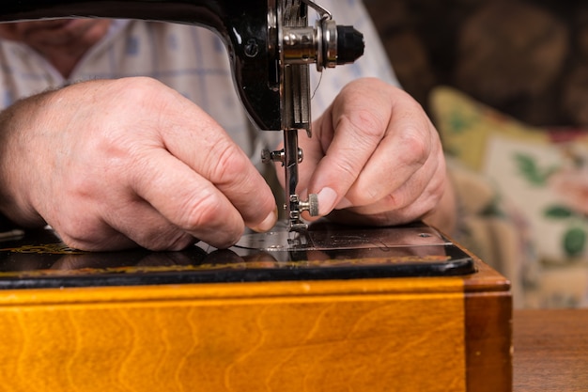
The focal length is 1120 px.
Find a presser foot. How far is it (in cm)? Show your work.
Position in the image: (299, 210)
Endpoints: (288, 230), (312, 194)
Apparent span = √((312 - 288)² + (230 - 194)²) = 43 px
Actual span ≈ 2.6 cm
Depth = focal length × actual span / apparent span = 1120 × 2.6 / 43 = 67.7 cm
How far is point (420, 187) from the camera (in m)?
0.73
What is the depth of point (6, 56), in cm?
100.4
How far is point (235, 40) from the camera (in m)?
0.66
